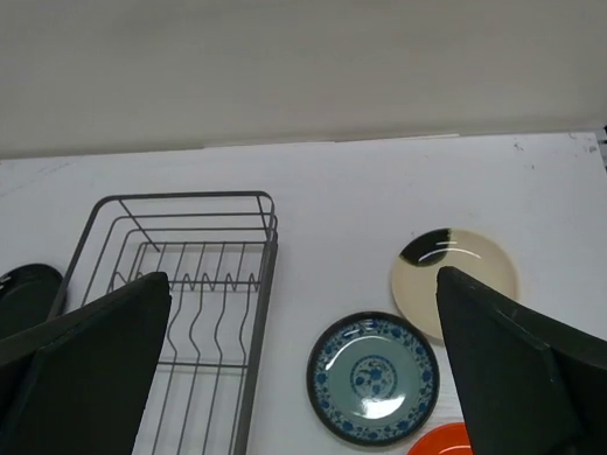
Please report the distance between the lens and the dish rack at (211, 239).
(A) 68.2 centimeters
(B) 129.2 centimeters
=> A
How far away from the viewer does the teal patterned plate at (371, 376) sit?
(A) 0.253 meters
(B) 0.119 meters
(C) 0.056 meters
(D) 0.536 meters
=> D
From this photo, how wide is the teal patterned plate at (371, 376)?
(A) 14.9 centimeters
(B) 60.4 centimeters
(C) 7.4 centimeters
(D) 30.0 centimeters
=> A
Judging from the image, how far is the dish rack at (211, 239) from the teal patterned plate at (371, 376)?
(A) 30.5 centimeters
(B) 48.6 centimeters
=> A
